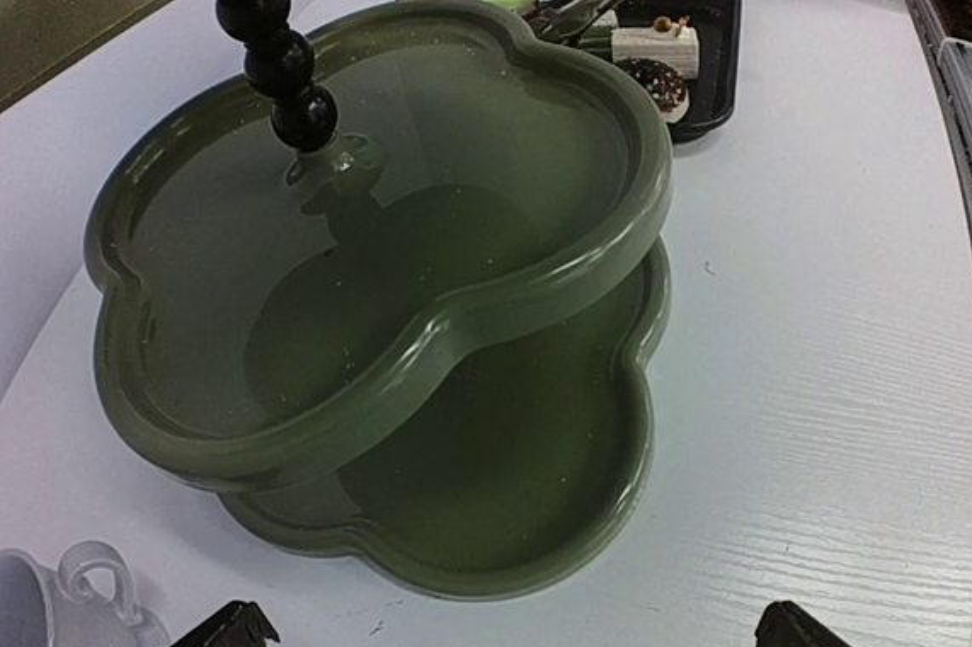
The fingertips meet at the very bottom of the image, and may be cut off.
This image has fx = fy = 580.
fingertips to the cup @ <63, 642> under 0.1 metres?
No
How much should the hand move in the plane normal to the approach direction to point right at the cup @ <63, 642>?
Left: 0.192 metres / down: 0.101 metres
